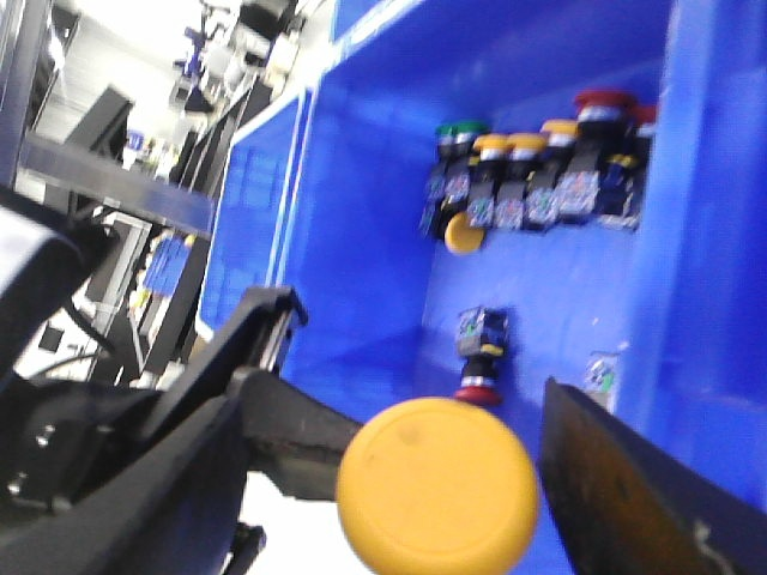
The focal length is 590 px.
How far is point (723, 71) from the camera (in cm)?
18.7
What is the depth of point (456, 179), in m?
0.543
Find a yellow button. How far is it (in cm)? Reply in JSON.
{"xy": [438, 491], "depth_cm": 11.1}
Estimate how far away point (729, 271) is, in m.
0.184
